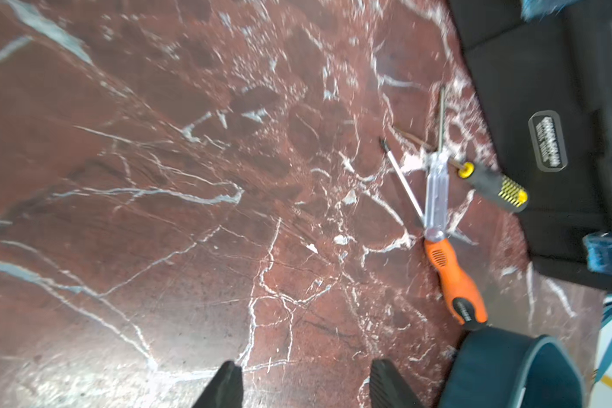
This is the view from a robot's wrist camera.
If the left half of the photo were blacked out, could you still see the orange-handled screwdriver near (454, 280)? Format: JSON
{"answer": "yes"}

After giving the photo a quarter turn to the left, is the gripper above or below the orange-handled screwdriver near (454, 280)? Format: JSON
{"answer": "below"}

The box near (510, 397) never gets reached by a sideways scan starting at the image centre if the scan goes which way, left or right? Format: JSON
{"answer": "left"}

